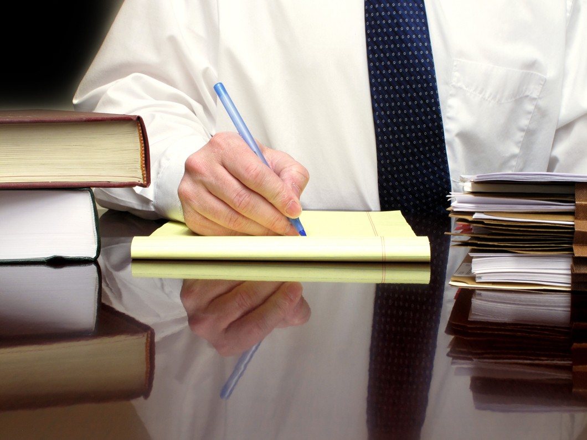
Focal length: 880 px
[INFO] 3D dist pixel <535, 215> to the blue ballpoint pen near <247, 136>: 243 millimeters
[INFO] the blue ballpoint pen near <247, 136> distance from lens: 668 millimeters
[INFO] camera range to pixel <559, 8>: 873 millimeters
[INFO] depth of pixel <322, 244>: 549 millimeters
